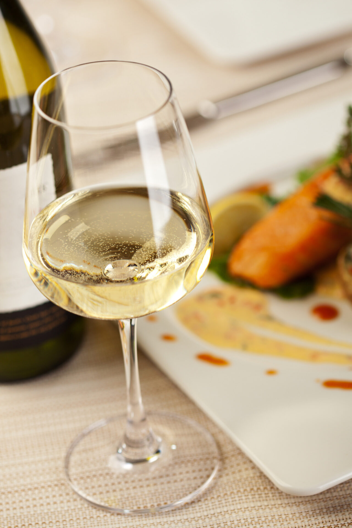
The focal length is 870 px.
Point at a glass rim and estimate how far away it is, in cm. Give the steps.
Location: (99, 128)
Endpoints: (34, 106), (172, 88)
Size in the image = √((172 - 34)² + (106 - 88)²) = 139 px
Actual size ≈ 5.8 cm
Depth = focal length · actual size / size in the image = 870 · 5.8 / 139 = 36.3 cm
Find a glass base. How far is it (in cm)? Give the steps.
Location: (146, 475)
Endpoints: (66, 472), (219, 459)
Size in the image = √((219 - 66)² + (472 - 459)²) = 154 px
Actual size ≈ 7.5 cm
Depth = focal length · actual size / size in the image = 870 · 7.5 / 154 = 42.4 cm
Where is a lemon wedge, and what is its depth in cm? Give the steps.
Location: (235, 218)
Endpoints: (214, 254), (256, 194)
Size in the image = √((256 - 214)² + (254 - 194)²) = 73 px
Actual size ≈ 5.0 cm
Depth = focal length · actual size / size in the image = 870 · 5.0 / 73 = 59.6 cm
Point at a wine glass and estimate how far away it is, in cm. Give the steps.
Location: (121, 260)
Endpoints: (99, 64), (146, 510)
Size in the image = √((146 - 99)² + (510 - 64)²) = 448 px
Actual size ≈ 19.5 cm
Depth = focal length · actual size / size in the image = 870 · 19.5 / 448 = 37.9 cm
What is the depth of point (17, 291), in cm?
44.8
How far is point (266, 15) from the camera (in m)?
0.800
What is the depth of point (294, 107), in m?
0.718
